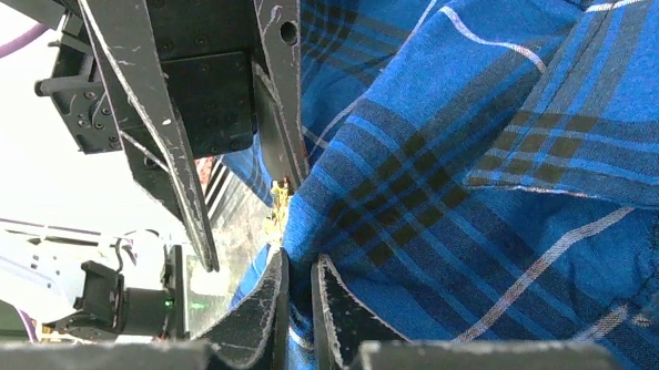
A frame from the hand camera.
Would the clothing @ (455, 157) have to shift to the right or to the left to be centred horizontally in the shot? left
Is the gap between the gripper fingertips and the brooch @ (280, 197) larger than 1 centimeter, measured in a straight line? yes
